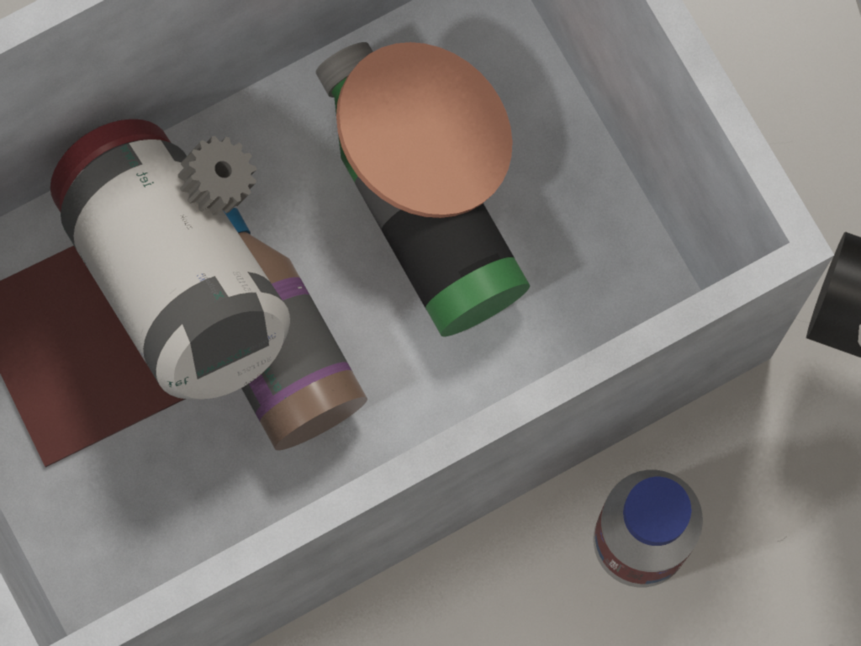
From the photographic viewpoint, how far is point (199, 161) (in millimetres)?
1321

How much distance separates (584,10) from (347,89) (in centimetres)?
12.0

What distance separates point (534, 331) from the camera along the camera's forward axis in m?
1.42

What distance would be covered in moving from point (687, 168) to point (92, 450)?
32.5cm

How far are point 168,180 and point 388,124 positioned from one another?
113 millimetres

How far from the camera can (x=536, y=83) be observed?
1.45 metres

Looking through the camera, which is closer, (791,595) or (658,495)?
(658,495)

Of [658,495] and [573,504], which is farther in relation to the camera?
[573,504]

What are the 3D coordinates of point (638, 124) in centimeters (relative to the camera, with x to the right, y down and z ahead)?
(9.9, -9.4, 136.7)

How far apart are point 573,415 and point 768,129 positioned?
10.49 inches

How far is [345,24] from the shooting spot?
4.709 ft

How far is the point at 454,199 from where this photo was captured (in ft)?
4.53

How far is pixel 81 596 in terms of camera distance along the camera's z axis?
1.39m

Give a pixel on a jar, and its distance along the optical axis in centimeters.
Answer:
(167,262), 130.8 centimeters

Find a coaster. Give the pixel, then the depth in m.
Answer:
(424, 129), 1.388 m

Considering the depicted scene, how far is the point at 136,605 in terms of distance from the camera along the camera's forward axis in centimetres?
117.4

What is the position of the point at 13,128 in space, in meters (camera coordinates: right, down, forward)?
(-0.191, -0.089, 1.319)

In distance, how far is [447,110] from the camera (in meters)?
1.40

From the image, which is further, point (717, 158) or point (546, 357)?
point (546, 357)
